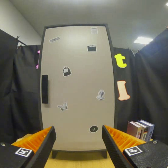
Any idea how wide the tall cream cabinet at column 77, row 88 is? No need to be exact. My estimate is 35 centimetres.
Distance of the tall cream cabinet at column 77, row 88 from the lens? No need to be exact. It's roughly 46 centimetres from the lens.
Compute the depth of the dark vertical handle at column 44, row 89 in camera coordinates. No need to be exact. Roughly 45 centimetres.
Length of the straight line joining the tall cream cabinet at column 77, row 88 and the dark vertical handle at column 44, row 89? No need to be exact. Somewhere around 16 centimetres.
